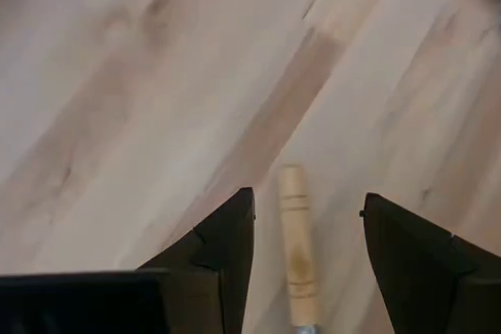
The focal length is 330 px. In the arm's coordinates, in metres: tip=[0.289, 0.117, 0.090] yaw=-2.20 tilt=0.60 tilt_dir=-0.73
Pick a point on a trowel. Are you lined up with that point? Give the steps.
Trowel: pixel (298, 247)
Where the gripper would land if it went straight down: (294, 221)
Error right in the picture: about 0.002 m
Error up in the picture: about -0.015 m
Picture right, in the arm's axes = (cos(yaw), sin(yaw)) = (cos(-2.20), sin(-2.20)) = (-0.589, -0.808)
Picture up, in the arm's axes = (-sin(yaw), cos(yaw)) = (0.808, -0.589)
Move = error right * picture right + error up * picture up = 0.002 * (-0.589, -0.808) + (-0.015) * (0.808, -0.589) = (-0.013, 0.007) m
New position = tip + move = (0.289, 0.117) + (-0.013, 0.007) = (0.276, 0.124) m
Length of the move = sqrt((-0.013)^2 + 0.007^2) = 0.015 m
Lined up (within 0.02 m)? 0.015 < 0.02, so yes
